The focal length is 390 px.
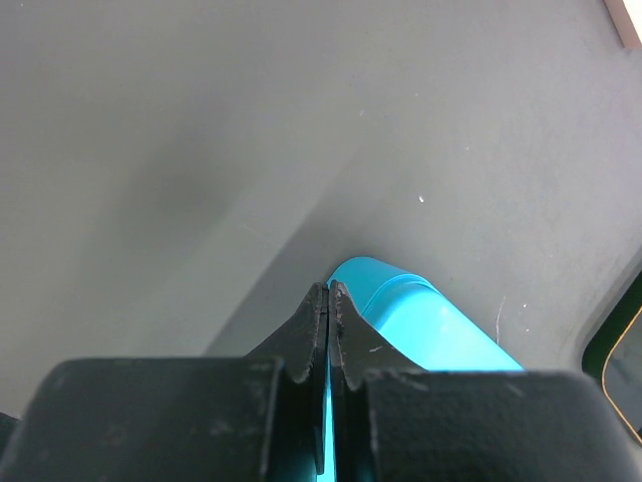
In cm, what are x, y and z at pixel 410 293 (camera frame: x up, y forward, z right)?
(-2.4, 18.2, 3.9)

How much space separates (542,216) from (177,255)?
26.2cm

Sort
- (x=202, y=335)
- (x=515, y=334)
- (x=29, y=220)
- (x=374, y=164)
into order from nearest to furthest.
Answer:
(x=29, y=220)
(x=202, y=335)
(x=374, y=164)
(x=515, y=334)

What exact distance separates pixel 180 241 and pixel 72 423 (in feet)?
0.606

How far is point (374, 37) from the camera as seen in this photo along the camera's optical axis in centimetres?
23.0

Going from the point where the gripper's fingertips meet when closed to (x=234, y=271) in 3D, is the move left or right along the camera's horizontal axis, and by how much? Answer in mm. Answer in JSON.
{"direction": "left", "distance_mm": 52}

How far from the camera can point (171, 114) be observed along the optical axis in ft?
0.646

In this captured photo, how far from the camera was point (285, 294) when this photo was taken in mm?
231

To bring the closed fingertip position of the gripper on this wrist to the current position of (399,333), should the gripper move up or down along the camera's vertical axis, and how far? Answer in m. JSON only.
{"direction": "down", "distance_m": 0.023}

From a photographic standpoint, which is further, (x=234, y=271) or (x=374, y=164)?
(x=374, y=164)

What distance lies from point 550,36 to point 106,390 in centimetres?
34.1

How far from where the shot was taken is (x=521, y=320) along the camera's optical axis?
0.305 metres

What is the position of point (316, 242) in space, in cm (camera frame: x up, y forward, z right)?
(0.0, 23.4, -0.6)

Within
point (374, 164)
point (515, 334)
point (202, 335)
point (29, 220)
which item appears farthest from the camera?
point (515, 334)

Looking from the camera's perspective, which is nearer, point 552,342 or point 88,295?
point 88,295

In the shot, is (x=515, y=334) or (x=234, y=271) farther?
(x=515, y=334)

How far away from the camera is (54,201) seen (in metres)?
0.183

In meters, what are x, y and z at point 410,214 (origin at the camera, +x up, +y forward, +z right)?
(0.018, 0.255, 0.055)

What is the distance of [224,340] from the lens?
22.2 cm

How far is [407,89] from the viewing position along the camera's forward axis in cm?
24.2

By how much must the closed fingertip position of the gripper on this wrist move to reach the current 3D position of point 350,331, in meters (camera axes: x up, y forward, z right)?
(-0.003, -0.054, 0.005)

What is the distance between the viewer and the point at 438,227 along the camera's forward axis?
265mm

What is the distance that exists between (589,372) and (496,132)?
221 mm

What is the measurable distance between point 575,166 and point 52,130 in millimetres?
344

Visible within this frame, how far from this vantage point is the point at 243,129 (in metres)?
0.211

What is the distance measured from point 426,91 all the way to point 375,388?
247 millimetres

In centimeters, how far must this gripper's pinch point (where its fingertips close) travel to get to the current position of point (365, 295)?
4.7
